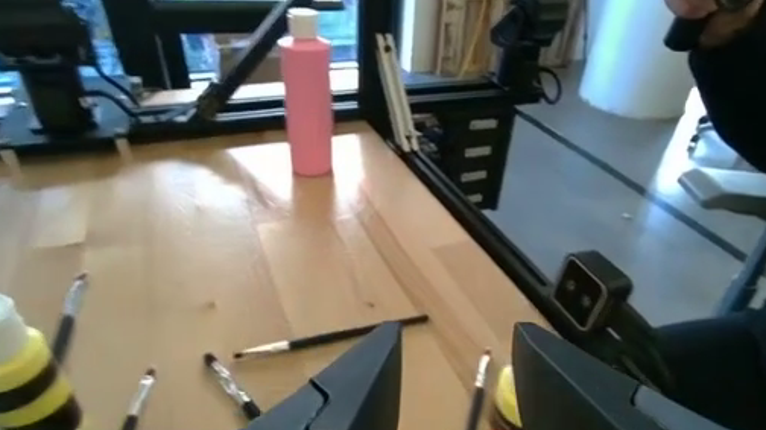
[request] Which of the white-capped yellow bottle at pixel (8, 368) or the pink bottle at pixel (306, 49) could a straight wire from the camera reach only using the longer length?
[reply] the pink bottle
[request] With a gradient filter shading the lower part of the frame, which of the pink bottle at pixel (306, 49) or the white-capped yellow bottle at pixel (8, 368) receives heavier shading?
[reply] the white-capped yellow bottle
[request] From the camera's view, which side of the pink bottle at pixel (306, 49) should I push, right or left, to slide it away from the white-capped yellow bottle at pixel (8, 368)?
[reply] left
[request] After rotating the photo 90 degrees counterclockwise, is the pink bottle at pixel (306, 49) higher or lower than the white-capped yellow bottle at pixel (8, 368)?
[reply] higher
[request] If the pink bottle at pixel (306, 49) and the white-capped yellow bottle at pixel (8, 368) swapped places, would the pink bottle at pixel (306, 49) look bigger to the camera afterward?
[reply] yes
